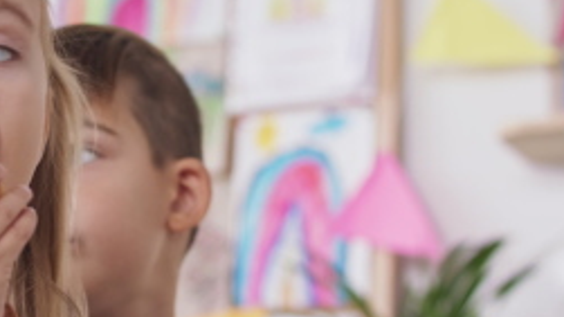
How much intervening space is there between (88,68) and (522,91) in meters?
1.81

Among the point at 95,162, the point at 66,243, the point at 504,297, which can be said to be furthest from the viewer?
the point at 504,297

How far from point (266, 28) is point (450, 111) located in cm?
43

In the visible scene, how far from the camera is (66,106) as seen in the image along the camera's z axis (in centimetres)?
127

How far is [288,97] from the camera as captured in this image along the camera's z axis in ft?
11.2

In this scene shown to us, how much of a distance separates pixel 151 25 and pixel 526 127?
0.88 metres

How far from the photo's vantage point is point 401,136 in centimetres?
338

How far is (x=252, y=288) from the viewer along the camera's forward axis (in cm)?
331

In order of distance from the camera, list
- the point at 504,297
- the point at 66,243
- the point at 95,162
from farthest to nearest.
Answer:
the point at 504,297 → the point at 95,162 → the point at 66,243

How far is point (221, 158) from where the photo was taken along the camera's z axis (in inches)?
134

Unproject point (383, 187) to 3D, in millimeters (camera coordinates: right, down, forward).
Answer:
(197, 57, 3275)

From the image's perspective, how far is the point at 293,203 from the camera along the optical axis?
333cm

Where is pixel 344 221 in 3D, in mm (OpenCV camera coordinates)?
(123, 123, 3270)

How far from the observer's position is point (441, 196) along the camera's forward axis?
3.34m

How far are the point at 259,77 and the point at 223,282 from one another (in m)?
0.45

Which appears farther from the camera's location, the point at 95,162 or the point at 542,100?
the point at 542,100

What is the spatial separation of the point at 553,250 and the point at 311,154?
0.51m

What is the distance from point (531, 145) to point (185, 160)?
5.17 ft

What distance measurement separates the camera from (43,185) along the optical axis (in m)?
1.25

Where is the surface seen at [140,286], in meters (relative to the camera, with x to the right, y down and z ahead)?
(-0.14, 0.13, 1.64)

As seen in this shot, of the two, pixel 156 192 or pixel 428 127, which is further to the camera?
pixel 428 127

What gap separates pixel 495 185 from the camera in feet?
10.9

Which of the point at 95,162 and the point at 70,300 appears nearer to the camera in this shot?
the point at 70,300
